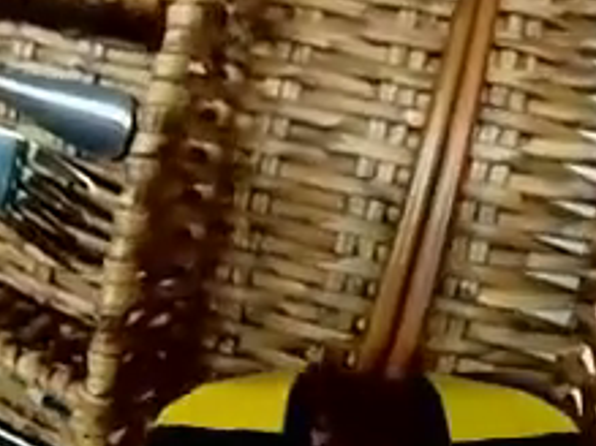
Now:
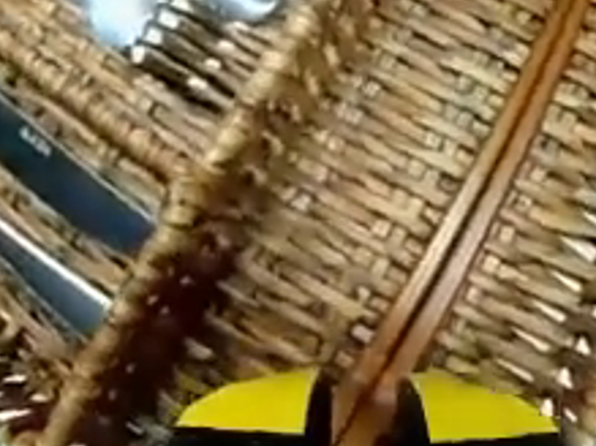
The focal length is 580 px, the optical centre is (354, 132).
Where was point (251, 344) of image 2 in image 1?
out of view
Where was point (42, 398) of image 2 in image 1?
out of view
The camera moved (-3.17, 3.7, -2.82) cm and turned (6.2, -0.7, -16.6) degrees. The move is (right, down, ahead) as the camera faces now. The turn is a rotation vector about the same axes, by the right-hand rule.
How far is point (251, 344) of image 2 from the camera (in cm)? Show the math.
Match in image 1: out of view, so can't triangulate
Depth by eye ≈ 14.8 cm
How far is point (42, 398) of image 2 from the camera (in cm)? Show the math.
Match in image 1: out of view, so can't triangulate
Depth by eye ≈ 13.7 cm
